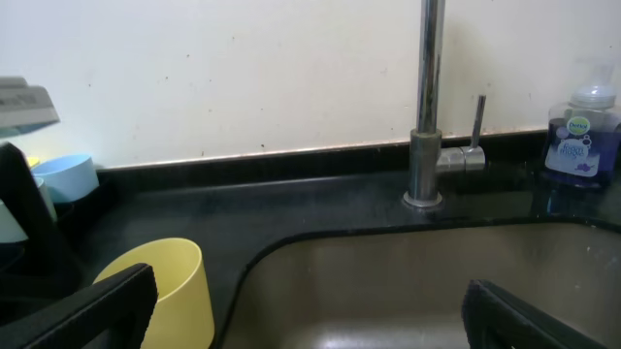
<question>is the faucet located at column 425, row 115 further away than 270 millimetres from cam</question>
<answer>yes</answer>
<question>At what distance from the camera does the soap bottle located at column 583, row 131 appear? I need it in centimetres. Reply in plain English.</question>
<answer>In this image, the depth of the soap bottle located at column 583, row 131 is roughly 38.3 centimetres.</answer>
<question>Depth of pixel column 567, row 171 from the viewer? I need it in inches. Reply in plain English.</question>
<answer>From where the picture was taken, pixel column 567, row 171 is about 16.2 inches away.</answer>
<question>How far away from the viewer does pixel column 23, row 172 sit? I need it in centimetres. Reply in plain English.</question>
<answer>Pixel column 23, row 172 sits 14.2 centimetres from the camera.</answer>
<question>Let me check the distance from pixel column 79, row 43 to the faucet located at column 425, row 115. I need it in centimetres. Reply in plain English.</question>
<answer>The 3D distance between pixel column 79, row 43 and the faucet located at column 425, row 115 comes to 48.3 centimetres.</answer>
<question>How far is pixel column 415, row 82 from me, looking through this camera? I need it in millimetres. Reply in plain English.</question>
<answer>Measured from the camera, pixel column 415, row 82 is 454 millimetres away.</answer>
